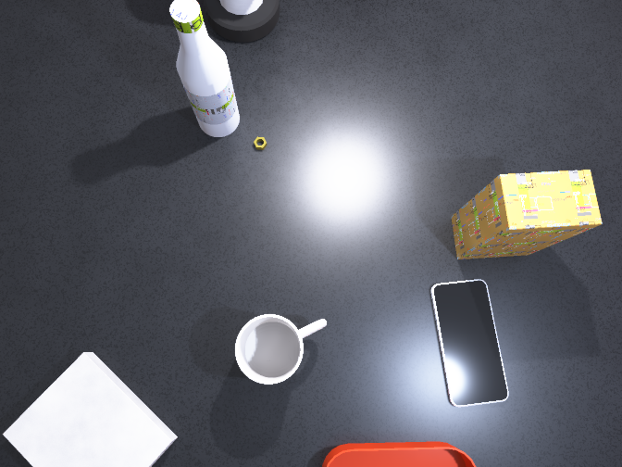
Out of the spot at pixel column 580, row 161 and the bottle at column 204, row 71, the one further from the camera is the spot at pixel column 580, row 161.
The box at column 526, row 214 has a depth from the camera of 514 millimetres.
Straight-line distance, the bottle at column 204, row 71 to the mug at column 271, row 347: 348 millimetres.
